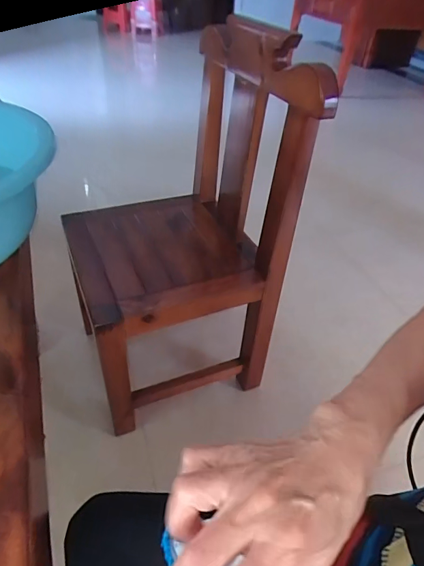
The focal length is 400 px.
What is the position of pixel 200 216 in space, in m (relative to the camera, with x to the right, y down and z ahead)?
(-0.033, -0.184, 1.097)

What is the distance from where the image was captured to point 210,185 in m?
1.117

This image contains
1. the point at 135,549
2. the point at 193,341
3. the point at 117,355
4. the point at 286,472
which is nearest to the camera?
the point at 286,472

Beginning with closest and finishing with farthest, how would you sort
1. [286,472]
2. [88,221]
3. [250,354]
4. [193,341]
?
[286,472] → [88,221] → [250,354] → [193,341]

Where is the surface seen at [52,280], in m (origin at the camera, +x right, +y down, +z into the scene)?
(-0.539, -0.008, 1.336)

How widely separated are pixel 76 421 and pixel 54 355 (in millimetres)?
360

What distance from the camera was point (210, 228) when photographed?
42.94 inches

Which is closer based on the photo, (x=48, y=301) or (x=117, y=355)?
(x=117, y=355)

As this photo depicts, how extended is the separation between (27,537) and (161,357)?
1.033m

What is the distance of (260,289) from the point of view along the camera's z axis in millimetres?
886

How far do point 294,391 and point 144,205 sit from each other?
69.9 cm

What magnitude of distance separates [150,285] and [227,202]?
440mm

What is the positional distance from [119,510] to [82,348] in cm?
92.3

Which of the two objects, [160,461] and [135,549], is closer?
[135,549]

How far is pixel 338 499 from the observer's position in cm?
22.4

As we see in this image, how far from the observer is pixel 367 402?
0.274m

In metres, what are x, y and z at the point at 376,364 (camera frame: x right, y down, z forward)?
(0.131, 0.065, 0.314)

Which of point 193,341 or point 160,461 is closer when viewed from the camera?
point 160,461

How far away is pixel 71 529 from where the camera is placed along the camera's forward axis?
0.477 meters

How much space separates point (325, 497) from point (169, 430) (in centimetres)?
93.7

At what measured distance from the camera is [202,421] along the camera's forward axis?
1.124 m

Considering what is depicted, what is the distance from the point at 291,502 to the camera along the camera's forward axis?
213 millimetres

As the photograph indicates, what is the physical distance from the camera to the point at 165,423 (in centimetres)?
109.6
